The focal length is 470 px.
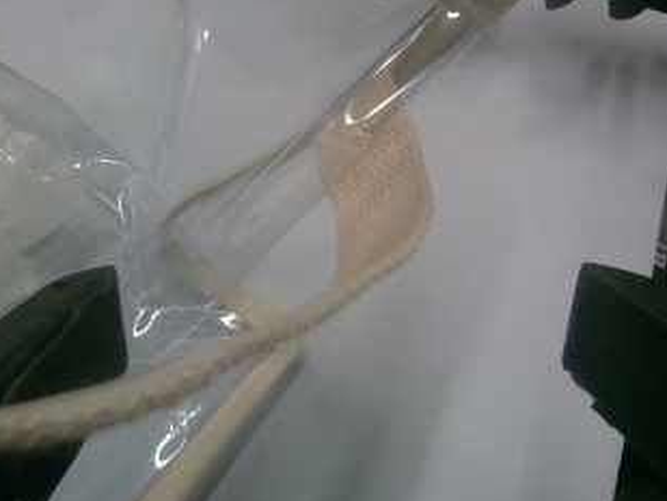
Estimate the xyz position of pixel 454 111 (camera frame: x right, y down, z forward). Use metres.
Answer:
(0.078, -0.091, 0.312)

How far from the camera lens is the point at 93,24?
33.0cm

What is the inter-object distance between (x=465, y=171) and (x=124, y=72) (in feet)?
0.729

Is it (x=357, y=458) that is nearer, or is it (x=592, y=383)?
(x=592, y=383)

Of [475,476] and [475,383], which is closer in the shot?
[475,476]

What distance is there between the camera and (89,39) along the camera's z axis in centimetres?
31.5

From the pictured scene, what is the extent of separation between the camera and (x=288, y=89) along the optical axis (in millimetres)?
306

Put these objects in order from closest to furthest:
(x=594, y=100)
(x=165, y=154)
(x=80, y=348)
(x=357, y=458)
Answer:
(x=80, y=348) → (x=357, y=458) → (x=165, y=154) → (x=594, y=100)

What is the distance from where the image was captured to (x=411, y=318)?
19.7cm

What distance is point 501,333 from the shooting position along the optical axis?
19.9cm

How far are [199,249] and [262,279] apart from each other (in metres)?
0.032

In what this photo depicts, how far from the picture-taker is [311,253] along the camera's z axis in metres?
0.213

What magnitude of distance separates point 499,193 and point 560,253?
46 millimetres

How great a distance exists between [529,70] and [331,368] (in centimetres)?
30.3

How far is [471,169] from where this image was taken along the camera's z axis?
27.2 cm

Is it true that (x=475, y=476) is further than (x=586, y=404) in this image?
No

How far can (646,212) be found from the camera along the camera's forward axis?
0.266m

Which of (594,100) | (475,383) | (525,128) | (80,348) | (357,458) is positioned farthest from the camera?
(594,100)

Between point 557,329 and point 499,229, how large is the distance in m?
0.058

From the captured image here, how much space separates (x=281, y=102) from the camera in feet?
0.966

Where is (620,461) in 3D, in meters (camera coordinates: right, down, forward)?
(0.097, 0.072, 0.166)

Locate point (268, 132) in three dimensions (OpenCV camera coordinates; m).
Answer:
(-0.038, -0.069, 0.272)

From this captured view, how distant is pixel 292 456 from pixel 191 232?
4.30 inches
